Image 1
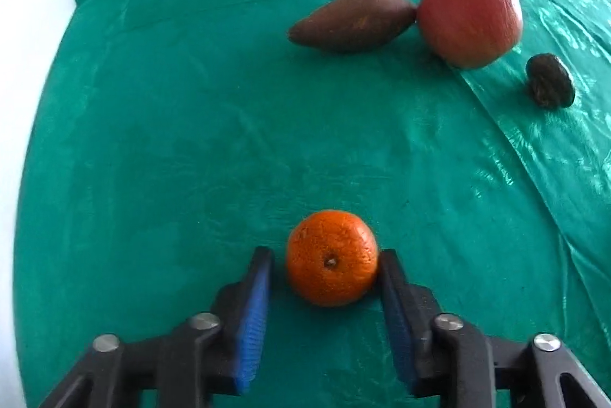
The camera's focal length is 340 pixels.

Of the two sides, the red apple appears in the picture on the right.
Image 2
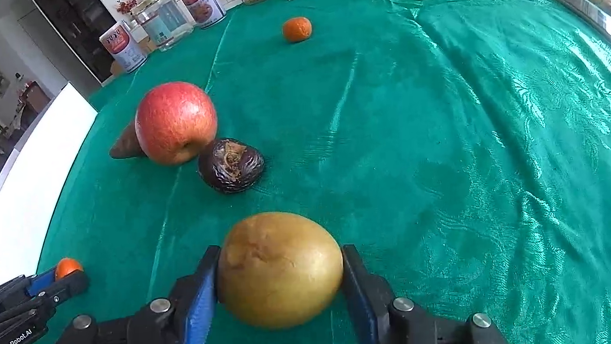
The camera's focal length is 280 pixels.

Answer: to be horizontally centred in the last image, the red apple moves right.
